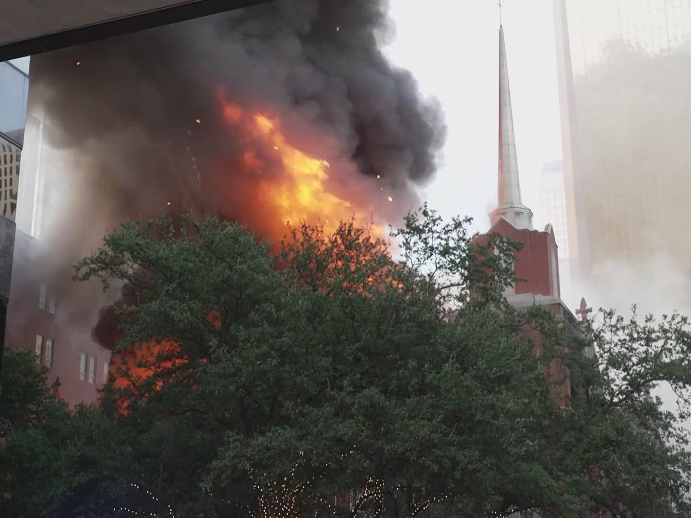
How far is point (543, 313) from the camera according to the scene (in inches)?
1460

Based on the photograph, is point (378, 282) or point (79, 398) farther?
point (79, 398)

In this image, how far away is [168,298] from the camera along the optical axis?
99.2 ft

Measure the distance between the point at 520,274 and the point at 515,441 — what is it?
45.5 meters

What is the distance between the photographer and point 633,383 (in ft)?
127

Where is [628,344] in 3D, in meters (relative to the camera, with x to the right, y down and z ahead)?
(11.70, 3.55, 39.68)

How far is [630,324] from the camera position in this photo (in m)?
39.3

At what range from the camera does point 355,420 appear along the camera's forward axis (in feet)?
86.3

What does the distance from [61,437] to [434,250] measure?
50.1 feet

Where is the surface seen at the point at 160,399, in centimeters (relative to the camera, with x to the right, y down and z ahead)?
(-601, 456, 3031)

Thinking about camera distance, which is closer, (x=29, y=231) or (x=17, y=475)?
(x=17, y=475)

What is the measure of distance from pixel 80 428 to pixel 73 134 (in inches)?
1952

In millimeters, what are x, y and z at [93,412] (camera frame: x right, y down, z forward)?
(-8898, 5424, 32980)

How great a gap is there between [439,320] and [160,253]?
9.21 metres

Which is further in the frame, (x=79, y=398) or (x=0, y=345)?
(x=79, y=398)

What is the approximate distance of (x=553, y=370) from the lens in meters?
67.5

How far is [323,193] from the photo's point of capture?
65.9 meters

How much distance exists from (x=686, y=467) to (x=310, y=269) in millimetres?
16389

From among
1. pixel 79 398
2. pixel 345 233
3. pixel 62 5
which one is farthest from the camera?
pixel 79 398

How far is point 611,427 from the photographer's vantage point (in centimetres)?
3543

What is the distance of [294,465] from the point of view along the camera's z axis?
26415 mm

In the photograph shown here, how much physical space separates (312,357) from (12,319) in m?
43.9

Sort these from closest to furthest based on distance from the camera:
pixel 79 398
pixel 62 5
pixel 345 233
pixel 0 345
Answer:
pixel 62 5, pixel 0 345, pixel 345 233, pixel 79 398
